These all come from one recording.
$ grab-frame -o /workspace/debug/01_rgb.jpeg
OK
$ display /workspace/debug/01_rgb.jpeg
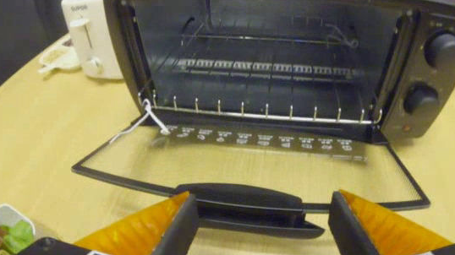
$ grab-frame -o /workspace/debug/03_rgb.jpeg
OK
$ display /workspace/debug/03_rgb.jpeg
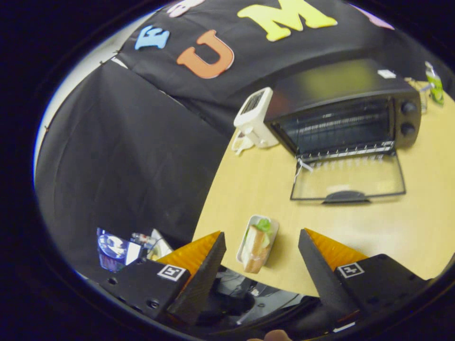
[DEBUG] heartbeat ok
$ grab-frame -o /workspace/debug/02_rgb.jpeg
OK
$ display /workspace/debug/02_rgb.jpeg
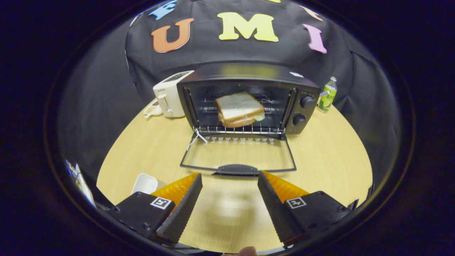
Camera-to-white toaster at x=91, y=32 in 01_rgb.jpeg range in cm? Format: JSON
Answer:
{"estimate_cm": 35.1}
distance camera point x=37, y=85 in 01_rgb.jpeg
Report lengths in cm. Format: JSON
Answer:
{"estimate_cm": 43.7}
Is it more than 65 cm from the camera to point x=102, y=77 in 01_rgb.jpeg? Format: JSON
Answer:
{"estimate": false}
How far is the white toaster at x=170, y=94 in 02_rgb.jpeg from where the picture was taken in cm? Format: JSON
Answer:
{"estimate_cm": 32.7}
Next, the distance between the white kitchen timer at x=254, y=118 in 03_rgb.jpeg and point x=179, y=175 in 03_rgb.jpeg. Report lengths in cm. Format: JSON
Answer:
{"estimate_cm": 81.7}
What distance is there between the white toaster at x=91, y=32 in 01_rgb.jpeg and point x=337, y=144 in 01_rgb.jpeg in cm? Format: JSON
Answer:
{"estimate_cm": 38.2}
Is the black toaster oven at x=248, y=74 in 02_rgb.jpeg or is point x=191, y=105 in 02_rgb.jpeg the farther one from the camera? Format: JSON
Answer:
{"estimate": "point x=191, y=105 in 02_rgb.jpeg"}
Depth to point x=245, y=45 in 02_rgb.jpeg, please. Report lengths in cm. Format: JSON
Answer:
{"estimate_cm": 48.2}
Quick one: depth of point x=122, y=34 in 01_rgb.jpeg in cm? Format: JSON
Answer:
{"estimate_cm": 24.3}
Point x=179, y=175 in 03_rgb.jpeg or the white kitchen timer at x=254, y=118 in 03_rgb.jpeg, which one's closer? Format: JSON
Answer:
{"estimate": "white kitchen timer at x=254, y=118 in 03_rgb.jpeg"}
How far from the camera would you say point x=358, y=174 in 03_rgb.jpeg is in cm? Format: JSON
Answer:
{"estimate_cm": 26.5}
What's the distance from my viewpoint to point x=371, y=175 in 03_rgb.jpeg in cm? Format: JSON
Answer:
{"estimate_cm": 23.4}
